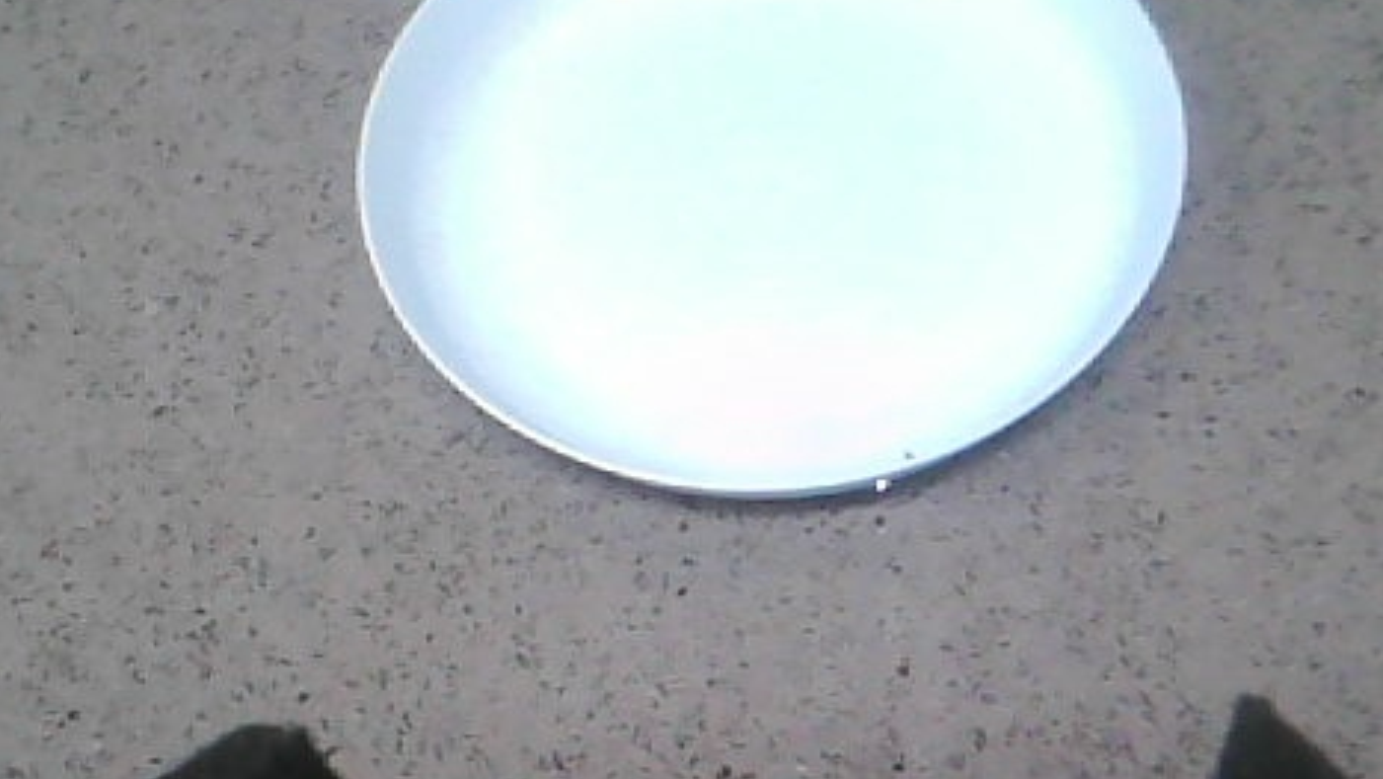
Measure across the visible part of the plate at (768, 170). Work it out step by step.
True span ≈ 18.1 cm
Edge pixels: (359, 179), (1183, 179)
Span in pixels = 1183 - 359 = 824 px
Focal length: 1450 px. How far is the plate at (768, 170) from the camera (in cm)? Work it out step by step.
Depth = focal length × true span / span in pixels = 1450 × 18.1 / 824 = 31.9 cm
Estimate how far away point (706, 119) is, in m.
0.356
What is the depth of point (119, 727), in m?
0.290
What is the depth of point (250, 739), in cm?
10.2
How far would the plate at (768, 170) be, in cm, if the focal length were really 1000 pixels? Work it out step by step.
Depth = focal length × true span / span in pixels = 1000 × 18.1 / 824 = 22.0 cm
